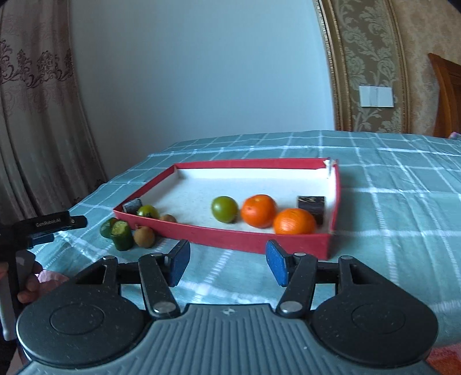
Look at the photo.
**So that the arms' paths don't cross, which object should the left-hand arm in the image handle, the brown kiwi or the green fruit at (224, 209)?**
the brown kiwi

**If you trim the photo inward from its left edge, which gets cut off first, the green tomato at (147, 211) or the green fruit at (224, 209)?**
the green tomato

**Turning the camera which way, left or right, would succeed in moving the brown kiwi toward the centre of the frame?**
left

